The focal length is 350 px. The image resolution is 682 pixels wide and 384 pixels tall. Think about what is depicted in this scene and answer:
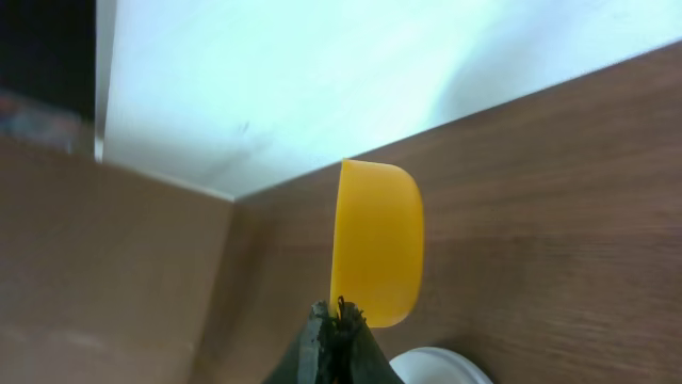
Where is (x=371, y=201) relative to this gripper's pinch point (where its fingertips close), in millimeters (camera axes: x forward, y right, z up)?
(27, 12, 31)

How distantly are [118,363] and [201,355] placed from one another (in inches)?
7.52

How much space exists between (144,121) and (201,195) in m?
0.380

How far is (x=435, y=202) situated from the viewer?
0.406 m

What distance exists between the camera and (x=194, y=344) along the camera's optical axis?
91.4cm

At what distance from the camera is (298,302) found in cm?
57.6

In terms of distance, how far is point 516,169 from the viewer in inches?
13.21

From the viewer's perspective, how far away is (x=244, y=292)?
764 millimetres

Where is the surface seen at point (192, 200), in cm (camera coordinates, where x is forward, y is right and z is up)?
(93.5, -39.5, -2.4)

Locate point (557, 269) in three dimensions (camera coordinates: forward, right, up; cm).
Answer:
(27.8, 17.8, -6.3)

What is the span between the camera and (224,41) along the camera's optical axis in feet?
1.175

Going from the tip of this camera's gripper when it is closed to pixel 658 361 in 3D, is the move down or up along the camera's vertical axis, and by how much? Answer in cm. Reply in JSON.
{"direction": "down", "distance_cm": 7.2}

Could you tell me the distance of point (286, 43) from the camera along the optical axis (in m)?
0.346

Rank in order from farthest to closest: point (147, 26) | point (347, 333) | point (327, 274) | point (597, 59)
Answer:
1. point (327, 274)
2. point (147, 26)
3. point (597, 59)
4. point (347, 333)

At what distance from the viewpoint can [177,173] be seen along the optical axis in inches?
33.97

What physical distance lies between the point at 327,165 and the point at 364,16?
0.364 metres

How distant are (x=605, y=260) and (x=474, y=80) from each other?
0.199 m

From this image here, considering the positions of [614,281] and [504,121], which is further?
[504,121]

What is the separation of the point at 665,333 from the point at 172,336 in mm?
966

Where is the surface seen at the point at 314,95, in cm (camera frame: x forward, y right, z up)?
(42.7, -2.8, 11.8)

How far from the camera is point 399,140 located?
0.497 metres

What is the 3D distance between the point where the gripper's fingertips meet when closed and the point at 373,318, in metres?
0.023

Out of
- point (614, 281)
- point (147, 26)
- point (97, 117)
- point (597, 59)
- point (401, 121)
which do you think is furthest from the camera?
point (97, 117)

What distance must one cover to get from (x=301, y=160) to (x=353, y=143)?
0.475ft

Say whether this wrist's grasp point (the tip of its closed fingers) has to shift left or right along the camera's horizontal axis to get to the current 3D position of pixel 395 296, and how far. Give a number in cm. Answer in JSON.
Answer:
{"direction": "right", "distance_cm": 1.9}

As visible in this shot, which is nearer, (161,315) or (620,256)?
(620,256)

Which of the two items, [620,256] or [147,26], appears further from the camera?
[147,26]
